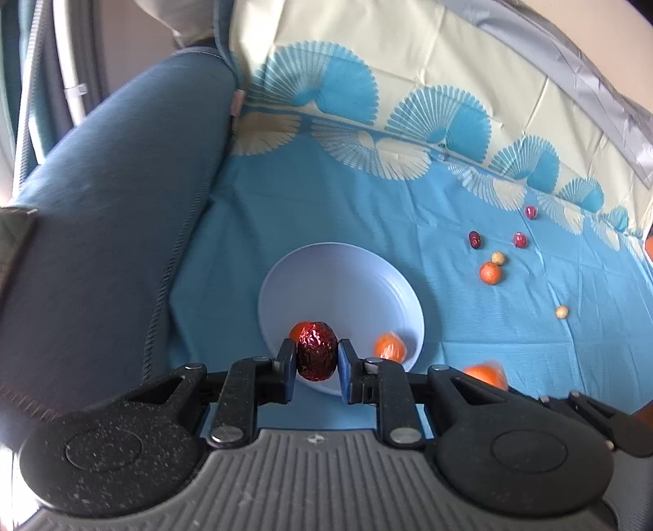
the surface at (520, 100) camera distance:
51.5 cm
farther from lens, the surface at (347, 186) or the surface at (385, 416):
The surface at (347, 186)
estimated depth of the surface at (435, 90):
52.2 cm
